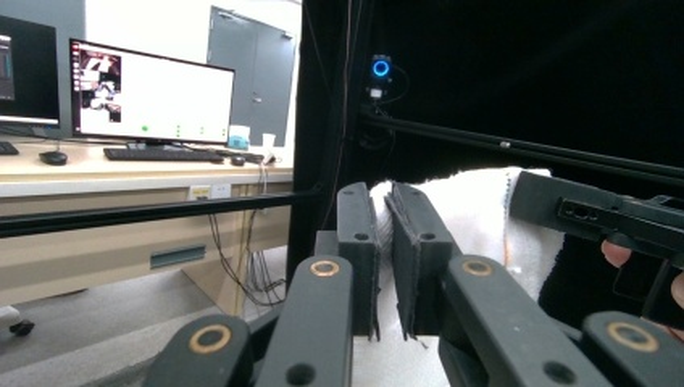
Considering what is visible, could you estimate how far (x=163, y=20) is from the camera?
11.174ft

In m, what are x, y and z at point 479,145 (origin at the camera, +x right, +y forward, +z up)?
(0.419, 1.066, 0.146)

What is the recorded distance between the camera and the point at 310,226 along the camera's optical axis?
1443 millimetres

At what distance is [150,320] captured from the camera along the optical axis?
5.165 feet

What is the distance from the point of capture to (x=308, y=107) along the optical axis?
1309mm

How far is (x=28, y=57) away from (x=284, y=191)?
41.15 inches

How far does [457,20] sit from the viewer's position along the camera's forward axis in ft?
3.72

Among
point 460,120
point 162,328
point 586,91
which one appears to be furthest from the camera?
point 162,328

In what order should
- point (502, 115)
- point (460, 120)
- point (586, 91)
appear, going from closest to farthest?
point (586, 91)
point (502, 115)
point (460, 120)

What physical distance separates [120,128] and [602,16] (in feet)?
5.49

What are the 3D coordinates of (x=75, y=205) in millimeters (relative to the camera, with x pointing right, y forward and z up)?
(-831, 1079, -37)

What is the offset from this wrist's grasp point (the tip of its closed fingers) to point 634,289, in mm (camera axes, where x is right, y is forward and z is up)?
(136, 60, -40)

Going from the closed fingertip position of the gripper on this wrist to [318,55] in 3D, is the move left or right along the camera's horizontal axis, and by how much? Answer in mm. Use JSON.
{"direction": "left", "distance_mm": 95}

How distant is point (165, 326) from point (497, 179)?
1736mm

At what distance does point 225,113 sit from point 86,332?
110.6 centimetres

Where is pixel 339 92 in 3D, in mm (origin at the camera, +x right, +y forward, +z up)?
(-11, 1299, 375)

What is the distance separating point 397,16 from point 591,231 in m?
1.31

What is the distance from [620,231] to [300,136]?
4.068 feet

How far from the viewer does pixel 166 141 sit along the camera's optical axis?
1.56 m

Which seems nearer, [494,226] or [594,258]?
[494,226]

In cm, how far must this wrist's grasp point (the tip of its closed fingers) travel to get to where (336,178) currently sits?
125.8

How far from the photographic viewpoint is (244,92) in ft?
14.94

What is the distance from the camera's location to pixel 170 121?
1.53 m

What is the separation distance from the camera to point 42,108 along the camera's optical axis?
1.28m

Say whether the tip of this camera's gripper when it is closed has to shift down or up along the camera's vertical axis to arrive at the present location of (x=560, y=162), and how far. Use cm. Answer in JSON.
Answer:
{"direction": "up", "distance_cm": 9.2}

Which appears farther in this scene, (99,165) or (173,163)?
(173,163)

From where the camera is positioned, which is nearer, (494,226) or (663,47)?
(494,226)
